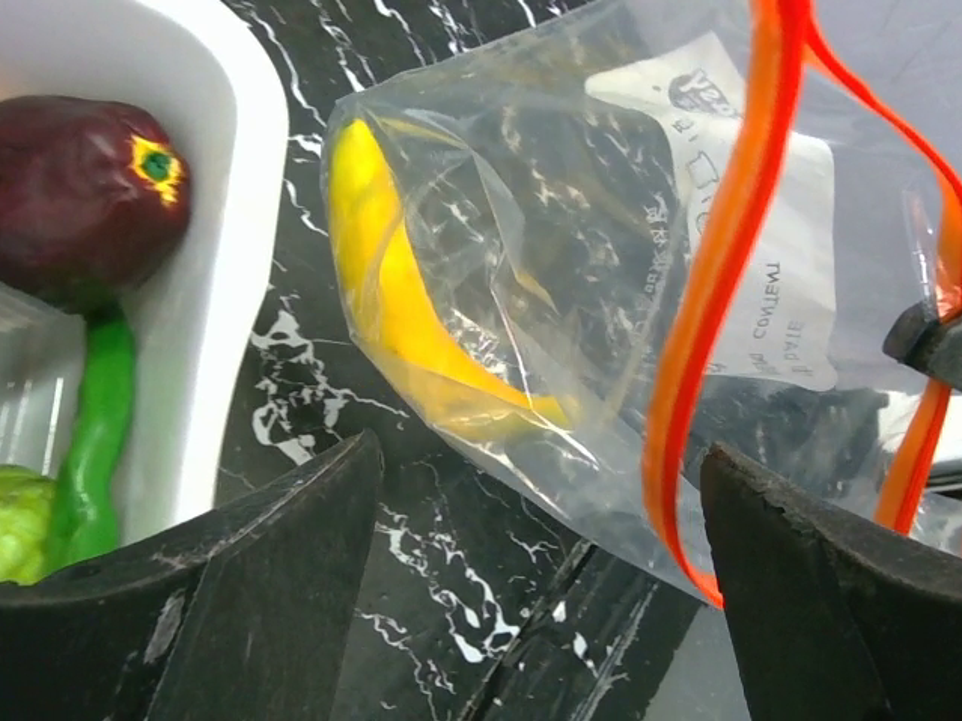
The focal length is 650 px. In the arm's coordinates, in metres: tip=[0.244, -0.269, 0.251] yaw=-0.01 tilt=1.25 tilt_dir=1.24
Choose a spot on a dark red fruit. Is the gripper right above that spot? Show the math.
Dark red fruit: pixel (53, 176)
Where the gripper would land: (214, 493)
Gap right in the picture ≈ -0.091 m
Gap up in the picture ≈ 0.088 m
Picture right, in the arm's axes = (cos(yaw), sin(yaw)) = (cos(-0.01), sin(-0.01)) = (1.000, -0.010)
Picture up, in the arm's axes = (-sin(yaw), cos(yaw)) = (0.010, 1.000)
Move = gap right · picture right + gap up · picture up = -0.091 · (1.000, -0.010) + 0.088 · (0.010, 1.000) = (-0.090, 0.089) m
Goal = tip + move = (0.244, -0.269) + (-0.090, 0.089) = (0.154, -0.180) m
Distance to move = √((-0.090)² + 0.089²) = 0.127 m
Lined up (within 0.02 m)? 0.127 ≥ 0.02, so no
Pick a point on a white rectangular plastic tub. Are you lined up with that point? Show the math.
White rectangular plastic tub: pixel (169, 56)
Where the gripper would land: (214, 493)
Gap right in the picture ≈ -0.067 m
Gap up in the picture ≈ 0.139 m
Picture right, in the arm's axes = (cos(yaw), sin(yaw)) = (cos(-0.01), sin(-0.01)) = (1.000, -0.010)
Picture up, in the arm's axes = (-sin(yaw), cos(yaw)) = (0.010, 1.000)
Move = gap right · picture right + gap up · picture up = -0.067 · (1.000, -0.010) + 0.139 · (0.010, 1.000) = (-0.066, 0.140) m
Goal = tip + move = (0.244, -0.269) + (-0.066, 0.140) = (0.178, -0.129) m
Distance to move = √((-0.066)² + 0.140²) = 0.155 m
Lined up (within 0.02 m)? 0.155 ≥ 0.02, so no
